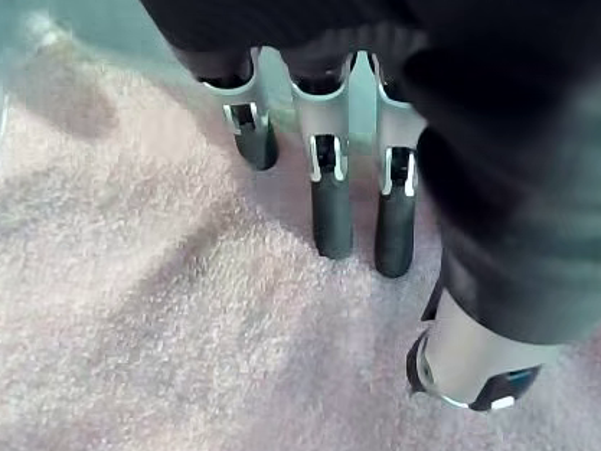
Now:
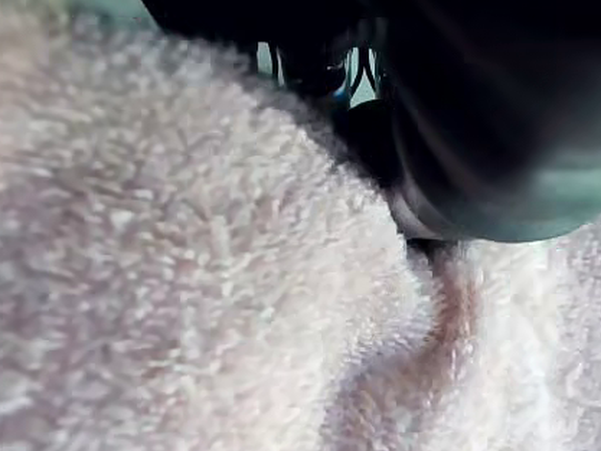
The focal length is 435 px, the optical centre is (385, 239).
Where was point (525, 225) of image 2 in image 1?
moved
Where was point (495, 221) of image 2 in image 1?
moved
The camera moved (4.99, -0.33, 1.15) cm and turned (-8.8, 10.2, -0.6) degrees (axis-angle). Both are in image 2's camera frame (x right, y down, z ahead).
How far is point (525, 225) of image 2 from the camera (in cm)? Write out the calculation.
Same point in image 1: it moved, so can't triangulate
Estimated depth ≈ 7.1 cm
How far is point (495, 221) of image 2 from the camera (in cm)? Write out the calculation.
Same point in image 1: it moved, so can't triangulate
Estimated depth ≈ 7.0 cm
